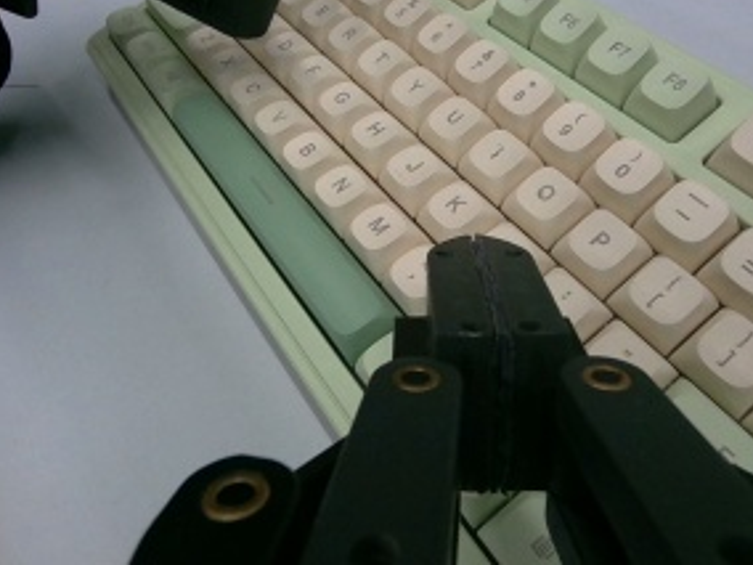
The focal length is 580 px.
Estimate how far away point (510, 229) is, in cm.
14.8
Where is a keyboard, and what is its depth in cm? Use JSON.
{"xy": [449, 104], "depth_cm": 17.1}
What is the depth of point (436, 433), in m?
0.060
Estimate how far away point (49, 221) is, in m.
0.218
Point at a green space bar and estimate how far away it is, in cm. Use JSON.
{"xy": [351, 309], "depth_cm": 14.5}
